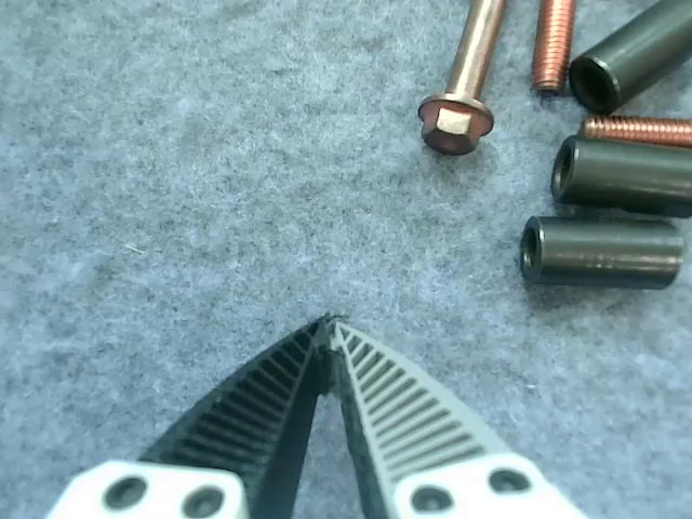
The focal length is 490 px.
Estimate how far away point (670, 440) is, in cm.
12.6
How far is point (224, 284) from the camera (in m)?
0.140
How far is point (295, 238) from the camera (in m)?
0.140
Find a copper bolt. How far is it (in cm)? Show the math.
Position in the image: (455, 118)
Edge pixels: (452, 154), (465, 24)
Size in the image = sqrt((465 - 452)**2 + (154 - 24)**2) = 131 px
Real size ~ 3.6 cm
Distance = focal length * real size / size in the image = 490 * 3.6 / 131 = 13.5 cm
